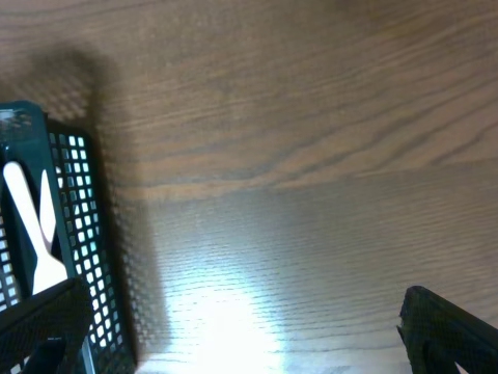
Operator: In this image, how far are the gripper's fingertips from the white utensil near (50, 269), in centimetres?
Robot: around 31.3 cm
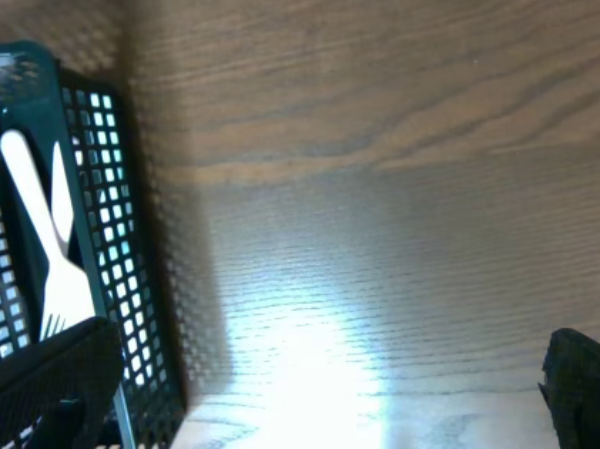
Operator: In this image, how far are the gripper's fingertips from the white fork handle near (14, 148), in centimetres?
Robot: around 34.2 cm
